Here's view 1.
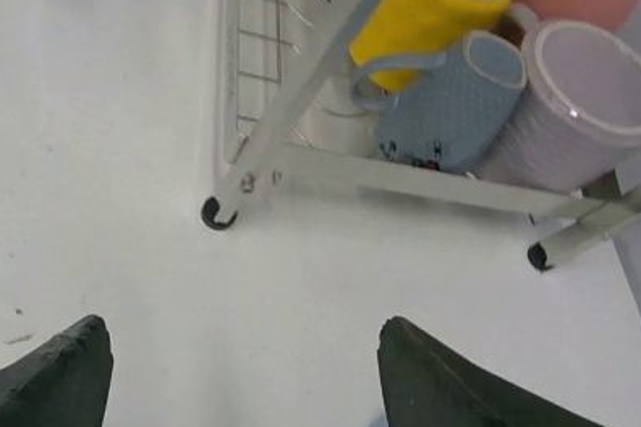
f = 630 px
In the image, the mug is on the right.
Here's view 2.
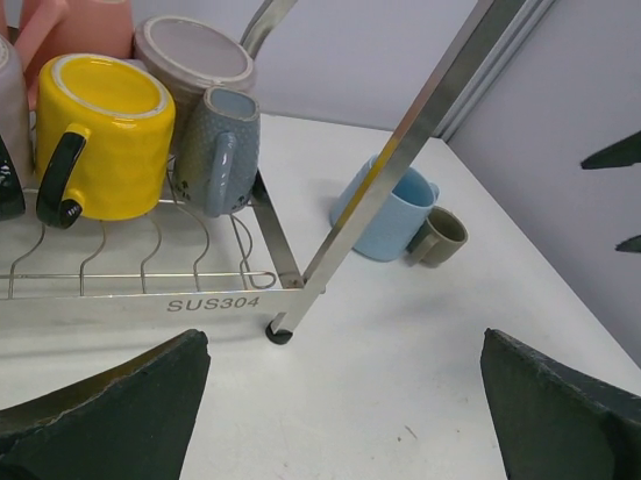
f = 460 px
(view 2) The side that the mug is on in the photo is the left.
